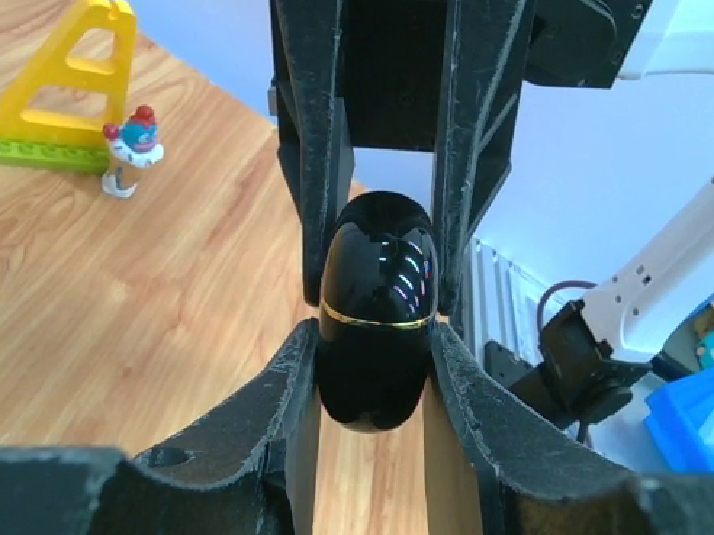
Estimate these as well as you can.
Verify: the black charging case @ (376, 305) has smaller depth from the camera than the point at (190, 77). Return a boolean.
true
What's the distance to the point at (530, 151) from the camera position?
roughly 78.8 cm
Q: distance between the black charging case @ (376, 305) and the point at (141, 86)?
roughly 59.3 cm
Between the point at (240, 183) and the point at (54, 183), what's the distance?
roughly 18.3 cm
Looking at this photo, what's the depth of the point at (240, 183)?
roughly 62.0 cm
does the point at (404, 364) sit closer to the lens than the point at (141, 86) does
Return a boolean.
true
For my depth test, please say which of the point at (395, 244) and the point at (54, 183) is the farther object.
the point at (54, 183)
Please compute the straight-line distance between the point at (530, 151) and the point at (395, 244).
roughly 71.8 cm
